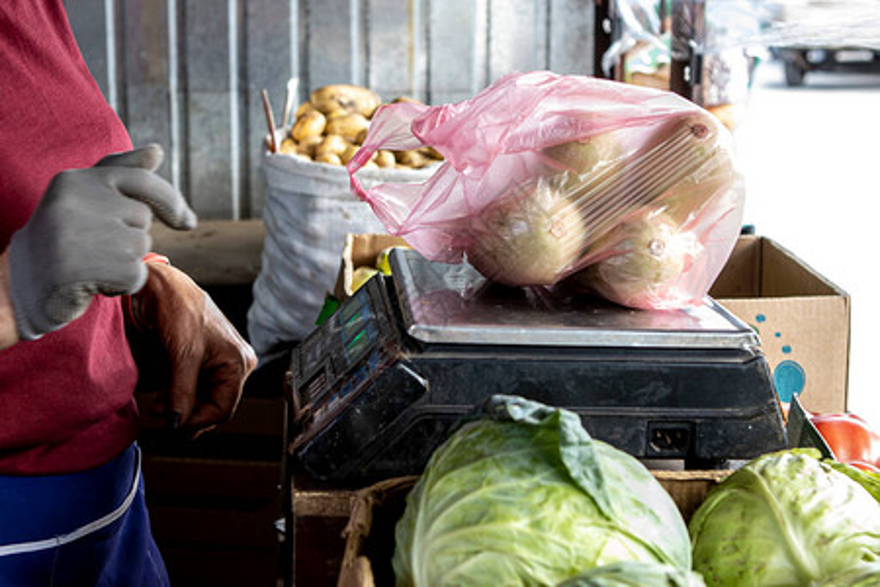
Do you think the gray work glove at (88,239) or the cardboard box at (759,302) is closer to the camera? The nearer to the camera, of the gray work glove at (88,239) and the cardboard box at (759,302), is the gray work glove.
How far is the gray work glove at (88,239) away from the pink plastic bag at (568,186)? The pink plastic bag at (568,186) lies at a distance from the gray work glove at (88,239) of about 14.7 in.
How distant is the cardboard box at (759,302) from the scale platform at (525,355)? Taking depth into account, the scale platform at (525,355) and the cardboard box at (759,302) are 16.7 in apart.
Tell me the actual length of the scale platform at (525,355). A ruler laid along the scale platform at (525,355) would read about 13.5 in.
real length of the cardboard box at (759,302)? The actual length of the cardboard box at (759,302) is close to 19.1 in.
